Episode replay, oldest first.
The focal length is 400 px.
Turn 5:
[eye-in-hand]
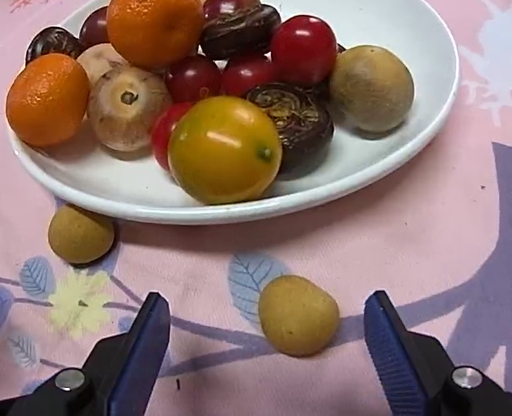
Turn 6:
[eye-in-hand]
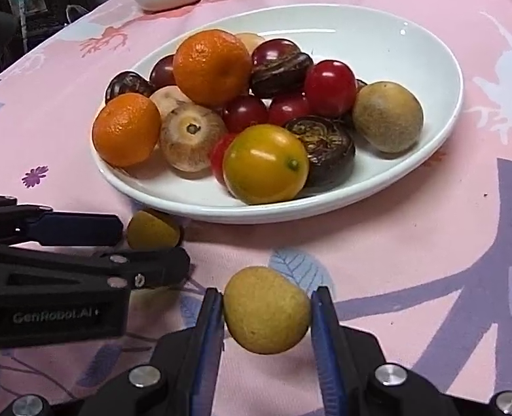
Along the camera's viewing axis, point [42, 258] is 11.8 centimetres out.
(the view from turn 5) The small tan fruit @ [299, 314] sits 12.3 centimetres from the camera.
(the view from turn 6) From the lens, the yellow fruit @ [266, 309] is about 11.4 centimetres away.
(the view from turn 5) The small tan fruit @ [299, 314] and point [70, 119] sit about 12.9 centimetres from each other.
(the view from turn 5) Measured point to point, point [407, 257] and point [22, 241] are 17.7 centimetres apart.
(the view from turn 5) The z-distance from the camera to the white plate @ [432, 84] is 18.0 centimetres.
